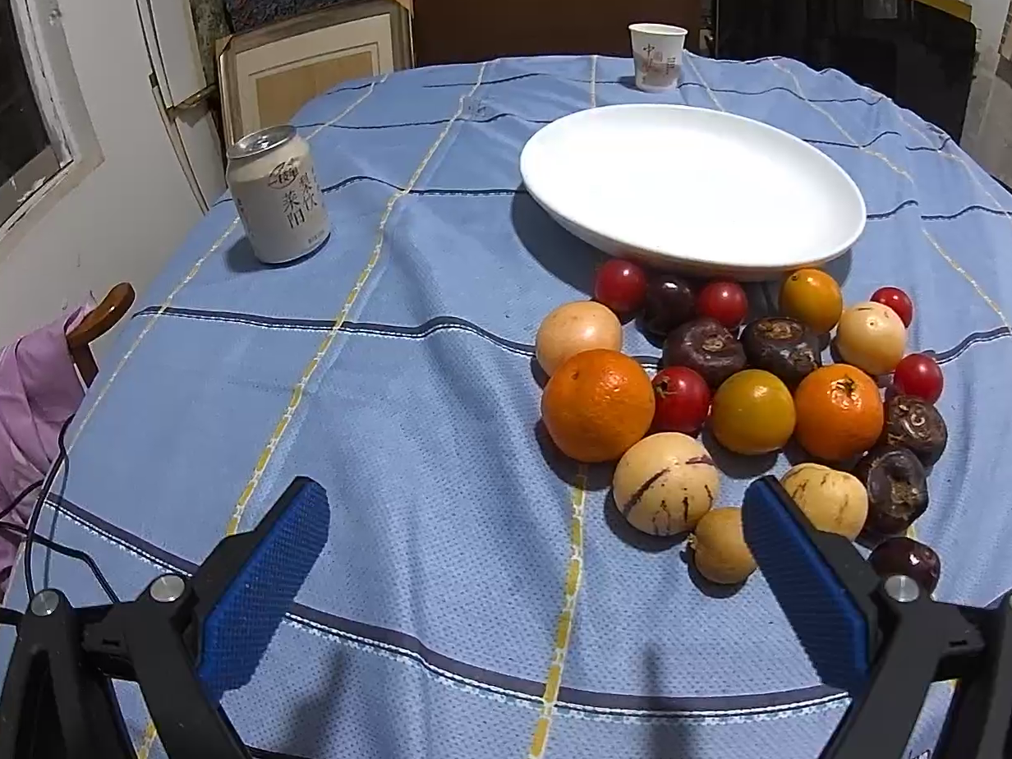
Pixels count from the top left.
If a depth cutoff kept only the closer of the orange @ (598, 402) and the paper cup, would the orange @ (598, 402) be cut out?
no
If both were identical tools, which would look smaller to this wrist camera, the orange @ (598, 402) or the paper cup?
the paper cup
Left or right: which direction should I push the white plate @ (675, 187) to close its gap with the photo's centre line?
left
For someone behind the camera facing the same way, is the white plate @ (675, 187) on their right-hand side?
yes
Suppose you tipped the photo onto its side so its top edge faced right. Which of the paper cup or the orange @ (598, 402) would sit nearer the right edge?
the paper cup
